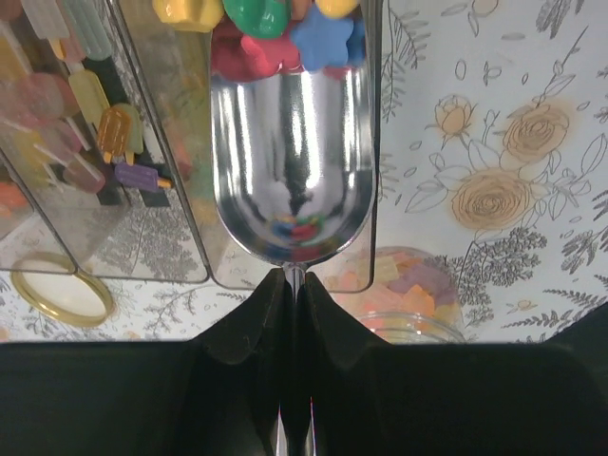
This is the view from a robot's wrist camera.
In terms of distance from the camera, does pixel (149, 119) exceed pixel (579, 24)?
Yes

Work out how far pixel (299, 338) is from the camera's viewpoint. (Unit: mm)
111 millimetres

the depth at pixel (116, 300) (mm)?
329 millimetres

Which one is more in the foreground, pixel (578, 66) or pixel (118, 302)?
Pixel (578, 66)

